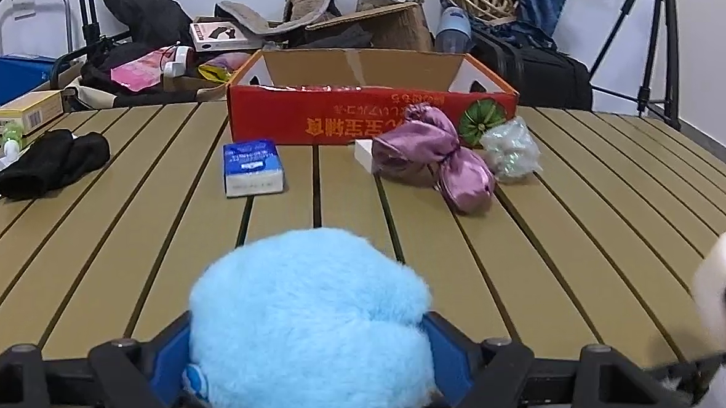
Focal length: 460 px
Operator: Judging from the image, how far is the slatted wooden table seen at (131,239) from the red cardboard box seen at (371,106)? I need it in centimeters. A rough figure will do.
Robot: 29cm
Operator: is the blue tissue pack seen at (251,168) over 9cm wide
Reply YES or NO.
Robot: NO
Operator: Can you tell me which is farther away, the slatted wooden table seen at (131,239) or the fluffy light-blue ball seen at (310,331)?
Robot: the slatted wooden table
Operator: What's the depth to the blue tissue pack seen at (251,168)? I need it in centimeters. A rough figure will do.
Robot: 42cm
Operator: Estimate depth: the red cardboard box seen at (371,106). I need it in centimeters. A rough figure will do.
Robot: 50cm
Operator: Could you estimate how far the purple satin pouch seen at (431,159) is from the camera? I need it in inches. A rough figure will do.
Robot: 16in
